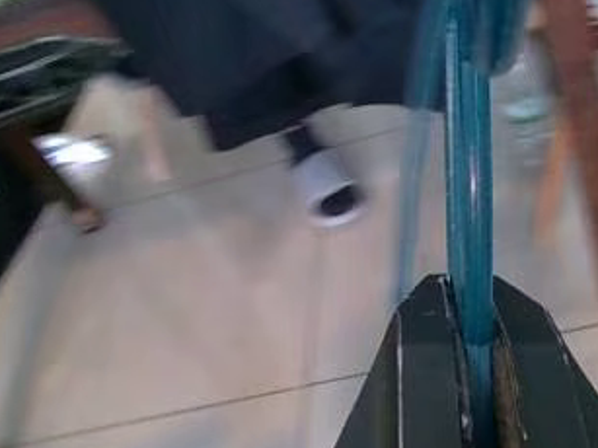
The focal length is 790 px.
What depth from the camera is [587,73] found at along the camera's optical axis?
66.2 centimetres

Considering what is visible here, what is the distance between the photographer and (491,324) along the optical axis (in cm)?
8.4

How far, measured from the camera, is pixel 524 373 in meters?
0.078

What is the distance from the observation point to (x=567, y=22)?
2.081ft

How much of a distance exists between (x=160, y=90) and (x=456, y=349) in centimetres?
60.9

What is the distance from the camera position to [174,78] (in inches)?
25.77

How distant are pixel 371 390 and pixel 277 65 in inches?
22.71

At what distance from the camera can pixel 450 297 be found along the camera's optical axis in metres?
0.089

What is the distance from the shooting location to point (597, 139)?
27.76 inches

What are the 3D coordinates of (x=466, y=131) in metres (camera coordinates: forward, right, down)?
(0.083, 0.018, -0.010)

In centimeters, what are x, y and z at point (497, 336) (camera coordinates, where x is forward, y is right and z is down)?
(8.4, 2.1, 1.2)

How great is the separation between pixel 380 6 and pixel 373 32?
0.070ft

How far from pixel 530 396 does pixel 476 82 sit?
0.104 ft

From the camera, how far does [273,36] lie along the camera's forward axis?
61.7 cm

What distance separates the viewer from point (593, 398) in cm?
7.7

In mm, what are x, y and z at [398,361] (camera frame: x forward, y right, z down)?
(80, 10, 14)
